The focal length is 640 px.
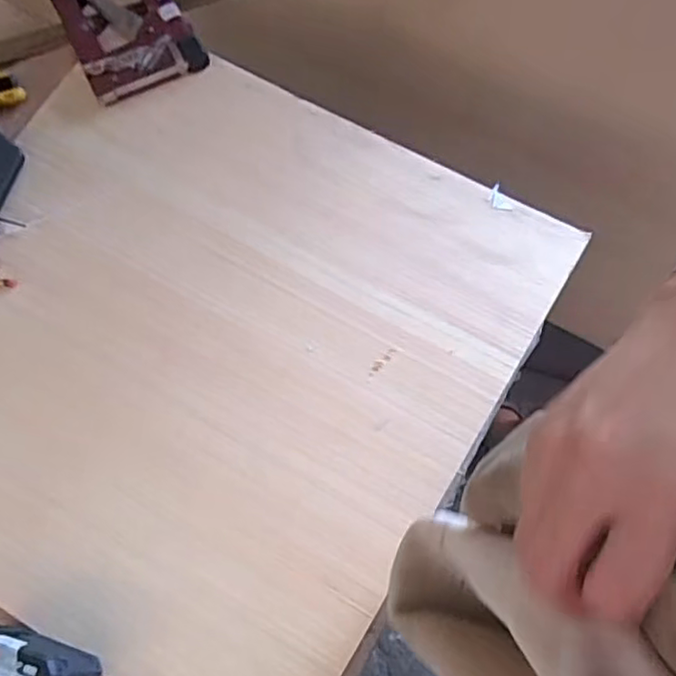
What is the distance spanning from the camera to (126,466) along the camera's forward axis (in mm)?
621

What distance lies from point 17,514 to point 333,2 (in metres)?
1.109

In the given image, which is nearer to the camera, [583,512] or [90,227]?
[583,512]

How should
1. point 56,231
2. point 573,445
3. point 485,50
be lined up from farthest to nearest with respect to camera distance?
point 485,50, point 56,231, point 573,445

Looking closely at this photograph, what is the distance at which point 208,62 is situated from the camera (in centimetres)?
77.4

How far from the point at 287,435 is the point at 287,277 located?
6.56 inches

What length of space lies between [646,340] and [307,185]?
1.670 ft

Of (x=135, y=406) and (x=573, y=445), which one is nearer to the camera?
(x=573, y=445)

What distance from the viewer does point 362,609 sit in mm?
541

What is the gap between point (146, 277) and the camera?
2.287ft

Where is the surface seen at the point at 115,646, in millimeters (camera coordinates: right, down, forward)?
(-200, 279, 555)

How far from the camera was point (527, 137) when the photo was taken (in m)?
1.358

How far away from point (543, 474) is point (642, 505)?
1.48 inches

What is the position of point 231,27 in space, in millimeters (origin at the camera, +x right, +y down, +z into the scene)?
(-200, -587, 1386)

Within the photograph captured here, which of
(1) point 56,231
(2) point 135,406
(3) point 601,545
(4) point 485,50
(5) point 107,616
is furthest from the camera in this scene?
(4) point 485,50

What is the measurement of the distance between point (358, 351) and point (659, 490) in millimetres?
436

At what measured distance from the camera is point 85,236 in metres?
0.720

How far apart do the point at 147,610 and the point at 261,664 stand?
116 mm

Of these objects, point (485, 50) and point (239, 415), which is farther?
point (485, 50)

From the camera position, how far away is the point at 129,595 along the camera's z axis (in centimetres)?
57.0

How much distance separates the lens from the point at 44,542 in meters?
0.601

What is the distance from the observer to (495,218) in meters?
0.673

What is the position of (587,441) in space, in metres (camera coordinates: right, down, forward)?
(0.092, 0.039, 0.227)
